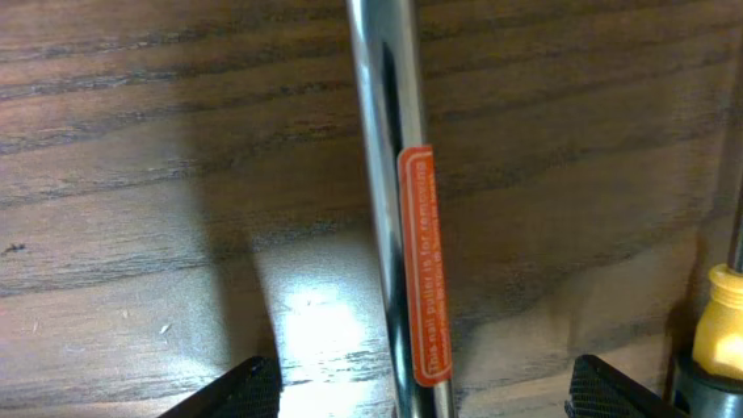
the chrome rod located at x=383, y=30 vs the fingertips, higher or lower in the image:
higher
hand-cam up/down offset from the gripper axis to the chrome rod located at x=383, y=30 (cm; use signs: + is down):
-7.2
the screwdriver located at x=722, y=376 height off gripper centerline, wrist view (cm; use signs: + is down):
-0.4
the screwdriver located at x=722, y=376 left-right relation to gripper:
right
